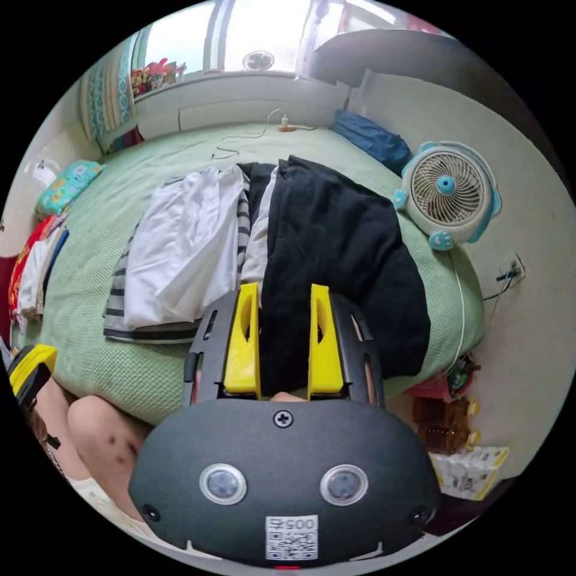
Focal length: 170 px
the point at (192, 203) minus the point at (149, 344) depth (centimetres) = 5
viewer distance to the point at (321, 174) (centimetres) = 25
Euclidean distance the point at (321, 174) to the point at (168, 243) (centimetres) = 28
